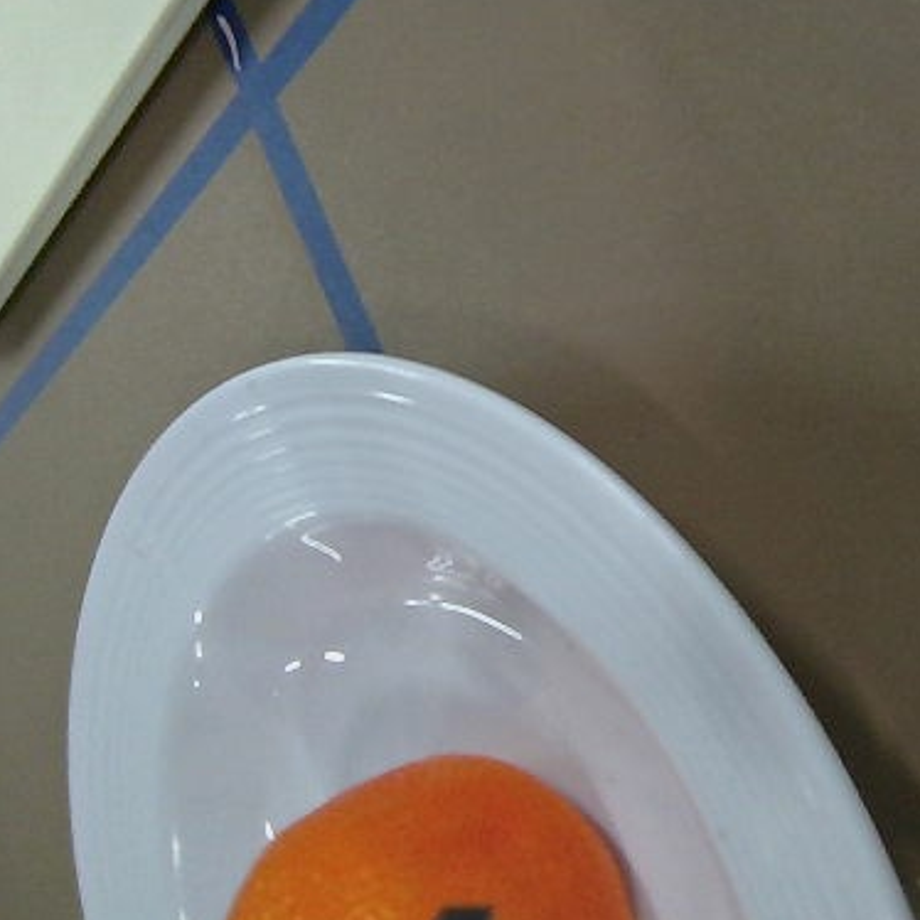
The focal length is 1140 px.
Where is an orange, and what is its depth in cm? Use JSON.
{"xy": [424, 847], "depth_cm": 17.8}
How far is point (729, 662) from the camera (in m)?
0.154
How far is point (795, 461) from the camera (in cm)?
18.5
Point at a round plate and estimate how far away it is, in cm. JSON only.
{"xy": [151, 613], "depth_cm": 24.7}
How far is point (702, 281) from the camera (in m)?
0.193
